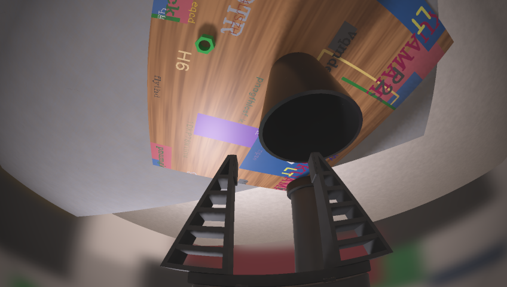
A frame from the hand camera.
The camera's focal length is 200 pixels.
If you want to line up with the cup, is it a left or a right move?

right

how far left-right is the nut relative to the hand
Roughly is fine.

left 60mm

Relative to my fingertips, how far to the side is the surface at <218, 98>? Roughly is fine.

left 52mm

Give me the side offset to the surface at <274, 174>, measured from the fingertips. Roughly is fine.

right 27mm

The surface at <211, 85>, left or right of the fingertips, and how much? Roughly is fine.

left 57mm

